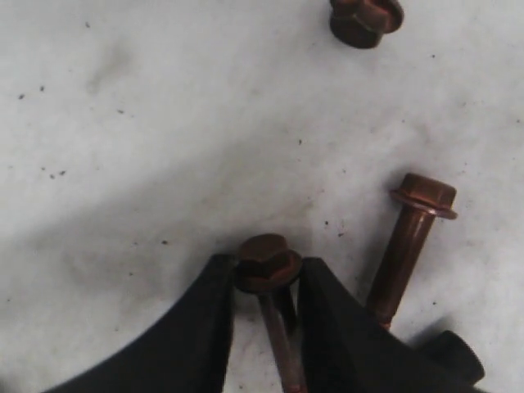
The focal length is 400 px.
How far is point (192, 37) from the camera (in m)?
0.09
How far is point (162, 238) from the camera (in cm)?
10.3
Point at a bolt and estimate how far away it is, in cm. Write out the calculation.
Location: (426, 198)
Edges: (369, 293), (437, 181)
Apparent size = sqrt((437 - 369)^2 + (293 - 181)^2) = 131 px
True size: about 3.8 cm
Distance from the camera = focal length * true size / apparent size = 400 * 3.8 / 131 = 11.6 cm
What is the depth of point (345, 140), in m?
0.11
